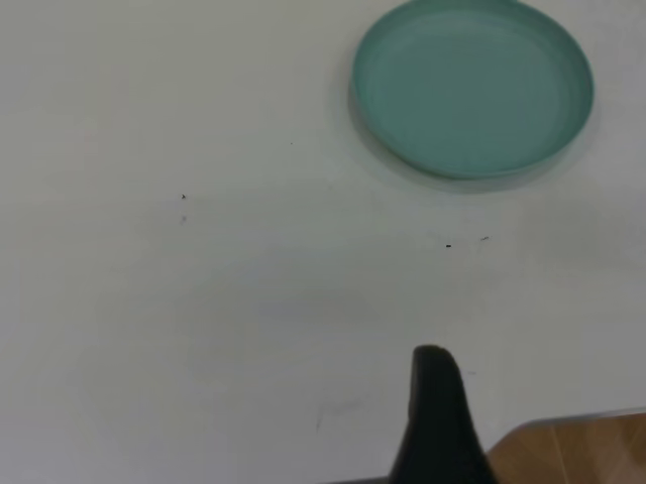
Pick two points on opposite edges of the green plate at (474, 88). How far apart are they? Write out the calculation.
Real size ~ 19.6 cm
Edge pixels: (352, 89), (593, 89)
Size in pixels = 593 - 352 = 241 px
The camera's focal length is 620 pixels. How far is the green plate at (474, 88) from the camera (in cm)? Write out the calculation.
Depth = focal length * real size / size in pixels = 620 * 19.6 / 241 = 50.4 cm
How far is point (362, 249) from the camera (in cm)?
46.8
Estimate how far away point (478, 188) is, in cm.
49.1
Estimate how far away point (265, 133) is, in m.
0.52
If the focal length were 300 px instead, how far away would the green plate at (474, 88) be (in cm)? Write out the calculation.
Depth = focal length * real size / size in pixels = 300 * 19.6 / 241 = 24.4 cm
